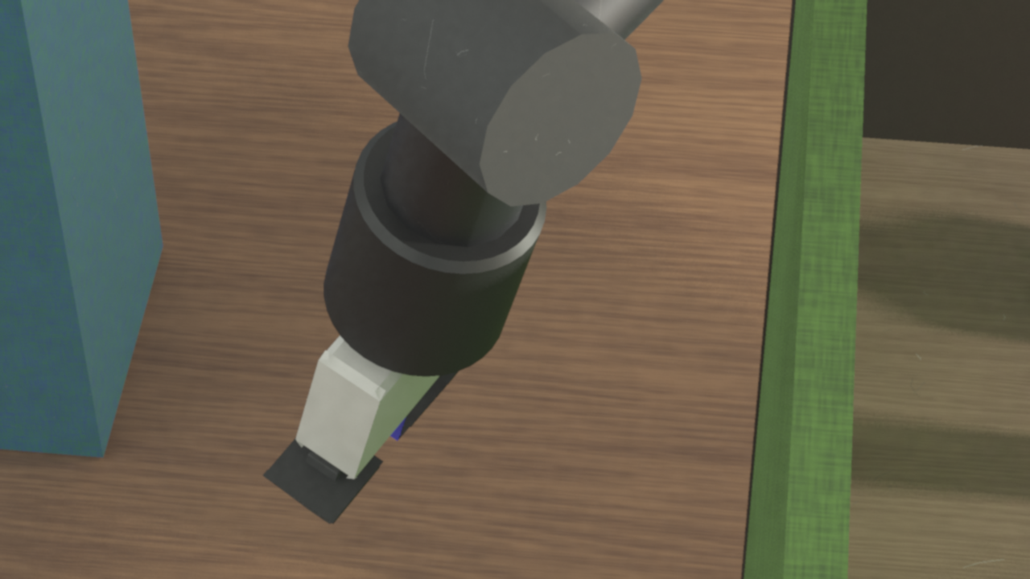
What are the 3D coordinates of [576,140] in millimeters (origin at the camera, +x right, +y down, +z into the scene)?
(20, -48, 875)

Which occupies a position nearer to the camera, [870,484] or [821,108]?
[821,108]

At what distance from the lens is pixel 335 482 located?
1.029 meters

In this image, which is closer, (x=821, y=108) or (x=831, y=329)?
(x=831, y=329)

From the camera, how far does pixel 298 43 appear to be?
9.170 feet

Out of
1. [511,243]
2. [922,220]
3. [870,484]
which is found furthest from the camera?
[922,220]

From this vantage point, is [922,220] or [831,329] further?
[922,220]

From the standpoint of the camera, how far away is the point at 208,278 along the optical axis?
100.89 inches

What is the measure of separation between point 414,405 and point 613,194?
1607 millimetres

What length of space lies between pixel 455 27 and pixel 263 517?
1.547m

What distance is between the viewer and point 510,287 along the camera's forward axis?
95.1cm

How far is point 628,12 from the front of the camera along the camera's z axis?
882mm

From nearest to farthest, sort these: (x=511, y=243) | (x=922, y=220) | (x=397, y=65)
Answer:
(x=397, y=65), (x=511, y=243), (x=922, y=220)

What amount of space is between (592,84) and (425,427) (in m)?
1.584

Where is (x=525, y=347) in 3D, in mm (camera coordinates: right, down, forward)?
(10, 54, 2499)

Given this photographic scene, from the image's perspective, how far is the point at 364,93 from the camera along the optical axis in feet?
8.994

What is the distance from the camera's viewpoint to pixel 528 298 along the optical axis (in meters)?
2.542

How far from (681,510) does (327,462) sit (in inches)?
53.63

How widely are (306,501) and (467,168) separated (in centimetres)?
20.7

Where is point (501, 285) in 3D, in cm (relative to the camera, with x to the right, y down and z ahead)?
(-0.5, -0.1, 94.2)

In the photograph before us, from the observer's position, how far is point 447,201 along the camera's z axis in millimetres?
905

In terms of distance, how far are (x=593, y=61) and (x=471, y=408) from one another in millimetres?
1603

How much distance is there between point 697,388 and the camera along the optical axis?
8.081 ft
